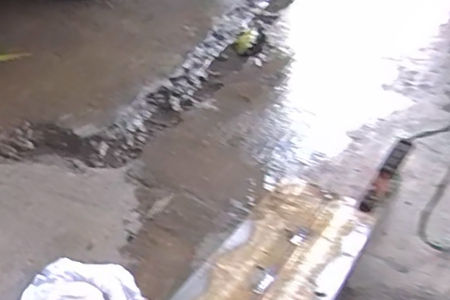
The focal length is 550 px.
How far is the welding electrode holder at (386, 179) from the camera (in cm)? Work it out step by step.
Endpoints: (407, 139), (365, 212)
Actual size ~ 12.6 cm
Size in pixels = sqrt((407 - 365)**2 + (212 - 139)**2) = 84 px
Distance from the camera = focal length * actual size / size in pixels = 550 * 12.6 / 84 = 82.5 cm
